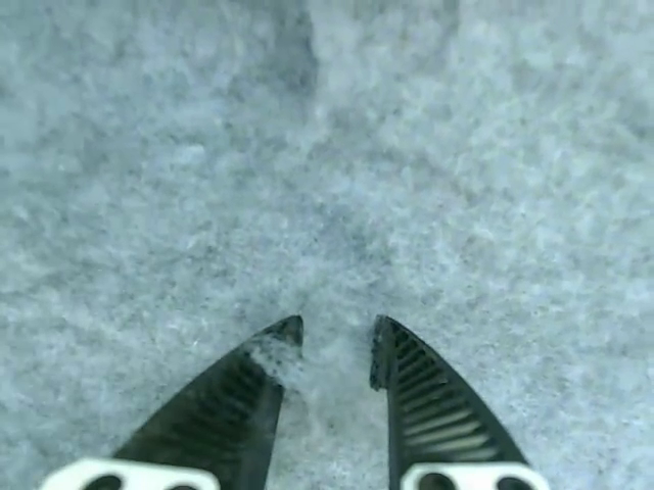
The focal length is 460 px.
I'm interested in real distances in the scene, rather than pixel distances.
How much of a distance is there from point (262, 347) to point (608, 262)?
8.7cm

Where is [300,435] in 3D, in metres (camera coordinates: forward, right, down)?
(0.133, -0.011, 0.055)

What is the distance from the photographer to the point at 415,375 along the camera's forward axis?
100 mm

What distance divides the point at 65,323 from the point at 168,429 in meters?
0.059

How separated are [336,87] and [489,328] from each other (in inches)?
2.85

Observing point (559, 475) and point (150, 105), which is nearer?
point (150, 105)

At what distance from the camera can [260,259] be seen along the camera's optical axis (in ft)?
0.384

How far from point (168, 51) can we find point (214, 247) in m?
0.046

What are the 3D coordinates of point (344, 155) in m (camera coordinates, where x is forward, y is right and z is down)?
(0.108, 0.001, -0.021)

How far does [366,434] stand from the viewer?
0.133 m

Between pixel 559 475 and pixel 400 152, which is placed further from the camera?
pixel 559 475

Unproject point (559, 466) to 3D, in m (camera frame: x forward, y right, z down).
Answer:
(0.137, 0.065, 0.065)

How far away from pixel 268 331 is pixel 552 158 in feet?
0.257

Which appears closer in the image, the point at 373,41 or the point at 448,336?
the point at 373,41

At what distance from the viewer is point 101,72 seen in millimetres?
105

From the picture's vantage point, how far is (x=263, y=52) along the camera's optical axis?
0.103 metres

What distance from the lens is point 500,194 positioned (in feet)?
0.362

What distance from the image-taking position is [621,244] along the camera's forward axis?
0.114 m

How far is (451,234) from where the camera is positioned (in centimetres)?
11.3

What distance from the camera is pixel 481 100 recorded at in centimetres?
10.5

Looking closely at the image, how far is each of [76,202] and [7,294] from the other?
0.109ft
